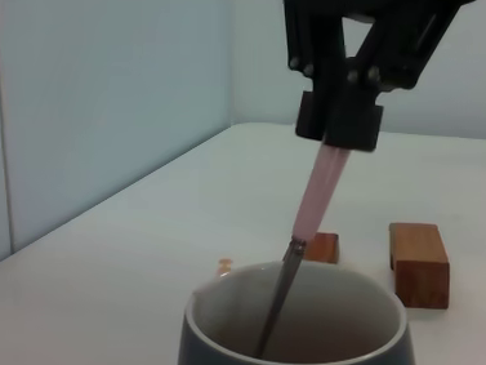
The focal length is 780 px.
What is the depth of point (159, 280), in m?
0.51
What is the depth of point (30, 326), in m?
0.46
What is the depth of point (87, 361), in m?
0.42
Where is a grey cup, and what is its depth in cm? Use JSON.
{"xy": [339, 348], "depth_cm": 29.9}
